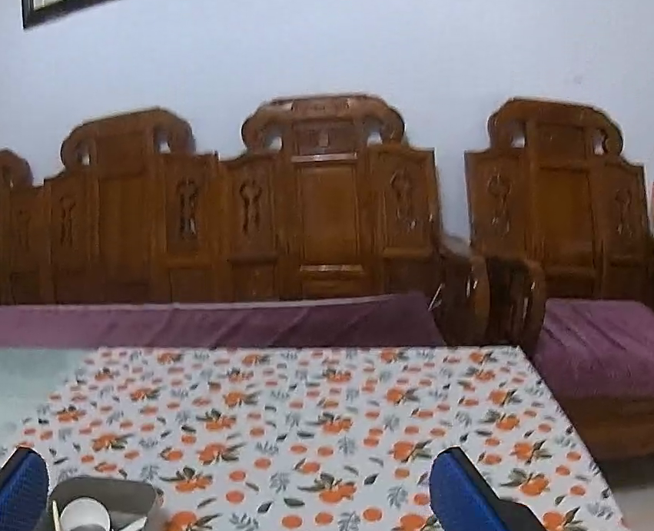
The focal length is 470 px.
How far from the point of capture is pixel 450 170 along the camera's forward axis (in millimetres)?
1524

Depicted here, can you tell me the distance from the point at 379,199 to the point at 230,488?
44.48 inches

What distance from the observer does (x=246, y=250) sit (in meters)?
1.517

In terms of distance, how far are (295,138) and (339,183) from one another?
0.667 feet

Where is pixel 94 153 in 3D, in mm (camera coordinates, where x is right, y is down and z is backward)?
(-824, -431, -1543)

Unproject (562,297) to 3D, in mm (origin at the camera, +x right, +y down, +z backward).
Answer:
(798, 84, -1450)

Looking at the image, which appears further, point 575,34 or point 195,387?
point 575,34

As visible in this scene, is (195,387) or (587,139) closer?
(195,387)

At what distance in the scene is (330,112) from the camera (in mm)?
1484

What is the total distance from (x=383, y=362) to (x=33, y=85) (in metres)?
1.684

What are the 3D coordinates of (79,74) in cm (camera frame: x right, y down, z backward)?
(-88.7, -75.6, -150.9)

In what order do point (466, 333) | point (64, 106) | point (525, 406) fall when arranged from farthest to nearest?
point (64, 106)
point (466, 333)
point (525, 406)

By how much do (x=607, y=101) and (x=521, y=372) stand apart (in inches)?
48.26

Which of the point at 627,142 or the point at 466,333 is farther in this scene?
the point at 627,142

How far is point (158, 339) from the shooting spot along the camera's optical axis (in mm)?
1205

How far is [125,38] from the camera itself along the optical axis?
4.834 ft

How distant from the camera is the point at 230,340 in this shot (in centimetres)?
119.8

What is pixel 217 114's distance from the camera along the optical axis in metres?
1.528

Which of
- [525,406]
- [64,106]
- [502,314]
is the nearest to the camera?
[525,406]

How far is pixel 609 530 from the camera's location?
0.398 m

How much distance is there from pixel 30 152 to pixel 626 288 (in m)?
2.271

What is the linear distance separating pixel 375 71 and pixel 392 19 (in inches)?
7.79

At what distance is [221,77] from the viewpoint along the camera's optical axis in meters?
1.500
